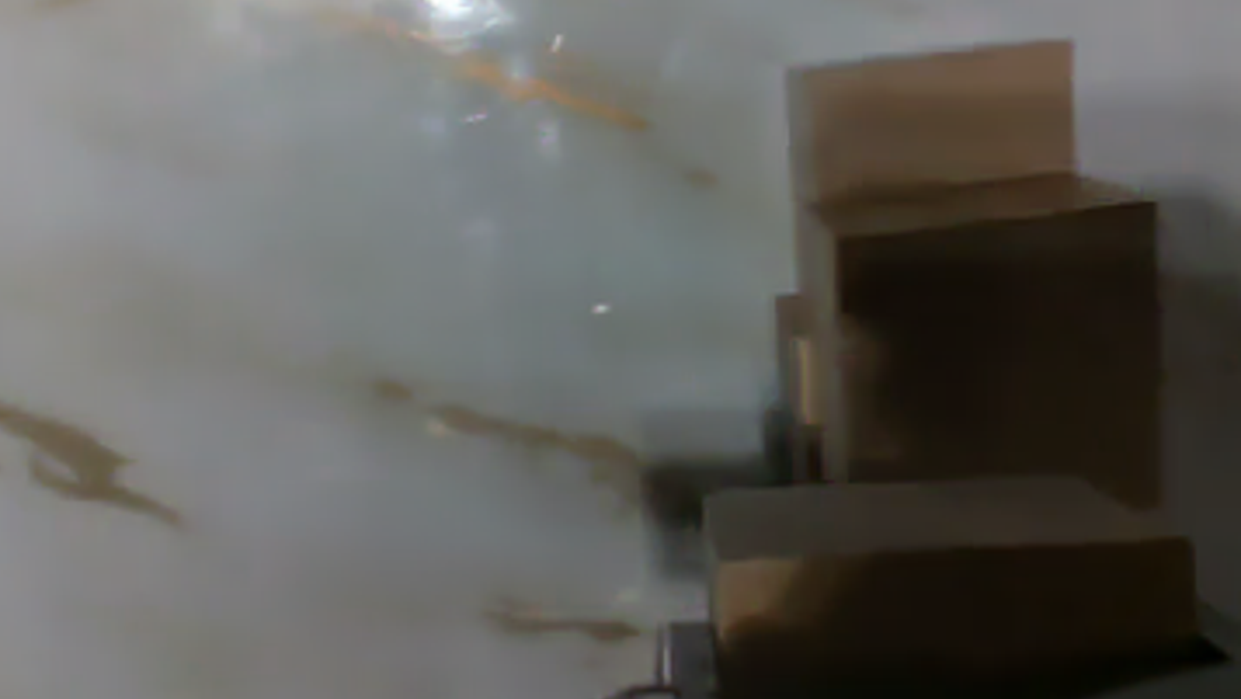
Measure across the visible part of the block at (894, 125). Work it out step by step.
Real size ≈ 6.1 cm
Opposite edges: (791, 137), (1071, 106)
Apparent size = √((1071 − 791)² + (137 − 106)²) = 282 px
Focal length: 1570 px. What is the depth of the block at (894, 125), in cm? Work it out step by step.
Depth = focal length × real size / apparent size = 1570 × 6.1 / 282 = 34.0 cm
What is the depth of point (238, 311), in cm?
40.1
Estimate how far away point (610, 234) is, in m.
0.40
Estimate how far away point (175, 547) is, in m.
0.41
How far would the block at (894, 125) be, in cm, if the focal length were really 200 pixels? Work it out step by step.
Depth = focal length × real size / apparent size = 200 × 6.1 / 282 = 4.3 cm
